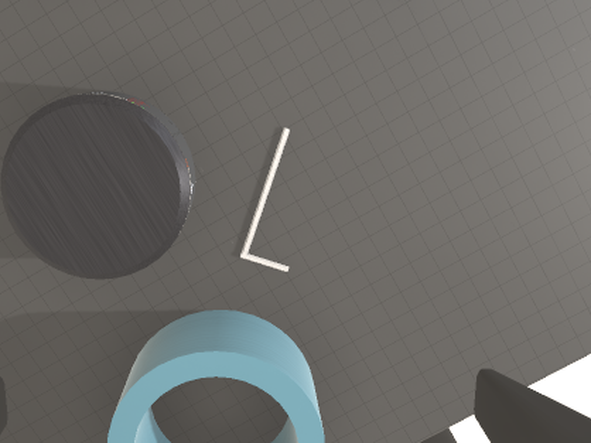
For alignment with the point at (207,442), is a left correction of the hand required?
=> yes
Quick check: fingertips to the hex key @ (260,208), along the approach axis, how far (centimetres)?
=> 18.4 cm
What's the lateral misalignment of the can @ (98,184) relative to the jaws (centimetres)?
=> left 6.3 cm
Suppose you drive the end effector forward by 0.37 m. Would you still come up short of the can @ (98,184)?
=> no
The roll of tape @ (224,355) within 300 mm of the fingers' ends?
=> yes
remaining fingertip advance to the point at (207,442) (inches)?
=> 7.2 in
